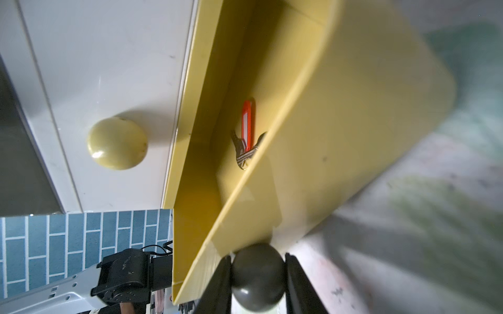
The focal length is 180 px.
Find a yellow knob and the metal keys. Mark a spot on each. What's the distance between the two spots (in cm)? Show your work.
Yellow knob: pixel (118, 143), depth: about 9.1 cm
Metal keys: pixel (248, 128), depth: about 16.5 cm
Difference in the image plane: about 6.8 cm
Depth difference = 16.5 - 9.1 = 7.4 cm
Total distance = sqrt(difference in the image plane^2 + depth difference^2) = sqrt(6.8^2 + 7.4^2) = 10.0 cm
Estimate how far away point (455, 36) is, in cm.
6.1
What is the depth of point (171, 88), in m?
0.097
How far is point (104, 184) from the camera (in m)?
0.130
